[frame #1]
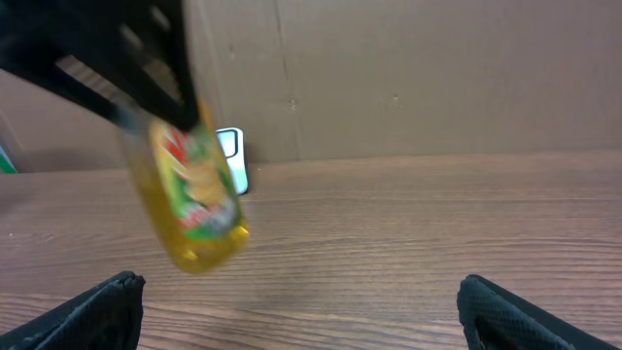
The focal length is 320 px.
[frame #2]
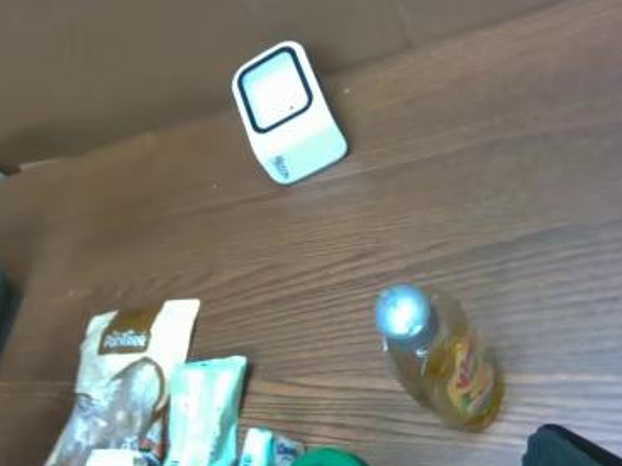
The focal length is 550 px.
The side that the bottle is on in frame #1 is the left.
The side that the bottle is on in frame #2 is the right.
